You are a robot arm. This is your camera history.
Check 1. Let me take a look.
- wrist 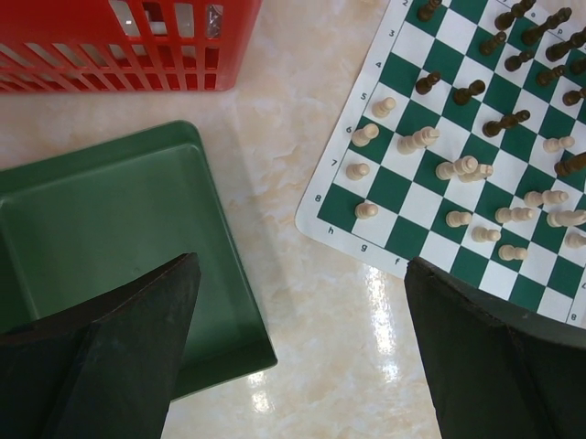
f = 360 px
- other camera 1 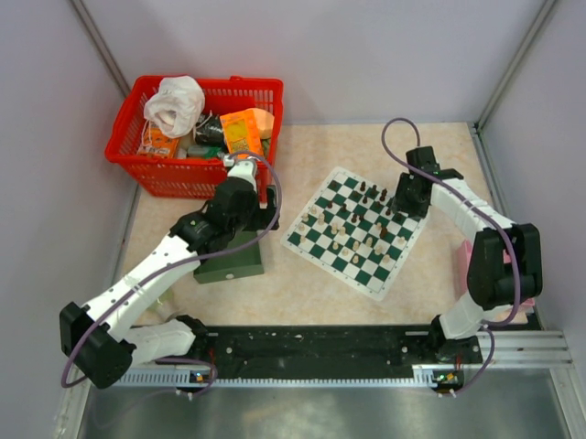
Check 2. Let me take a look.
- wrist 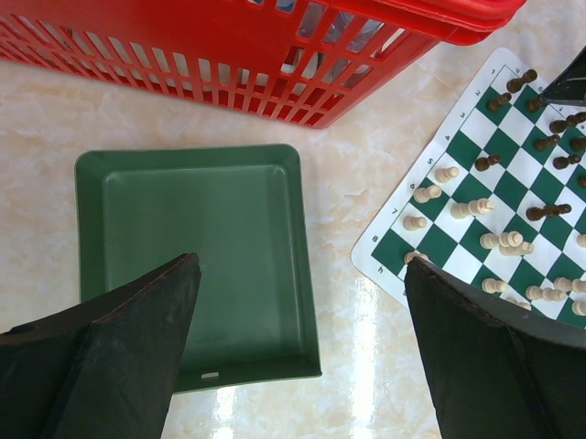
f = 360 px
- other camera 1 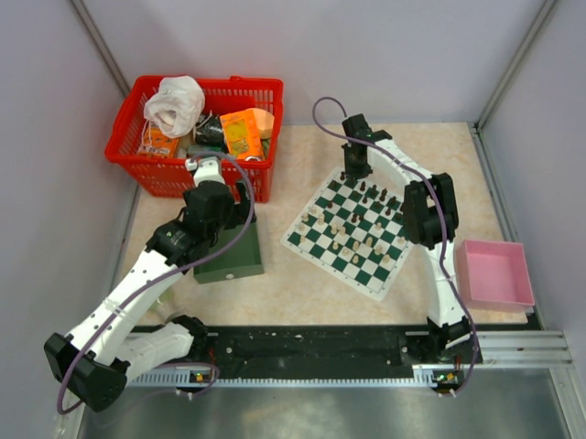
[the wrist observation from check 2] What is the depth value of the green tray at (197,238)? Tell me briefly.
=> 347 mm from the camera.
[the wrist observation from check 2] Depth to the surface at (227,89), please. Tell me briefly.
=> 303 mm.
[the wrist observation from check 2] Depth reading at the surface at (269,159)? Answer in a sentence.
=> I'd say 351 mm.
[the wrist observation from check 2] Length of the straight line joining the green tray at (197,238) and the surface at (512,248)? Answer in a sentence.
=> I get 331 mm.
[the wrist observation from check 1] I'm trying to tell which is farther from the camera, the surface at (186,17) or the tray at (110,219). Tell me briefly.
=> The tray at (110,219).
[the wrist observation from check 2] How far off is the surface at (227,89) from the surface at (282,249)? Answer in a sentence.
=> I get 158 mm.
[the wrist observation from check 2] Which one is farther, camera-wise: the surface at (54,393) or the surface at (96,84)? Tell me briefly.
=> The surface at (96,84).
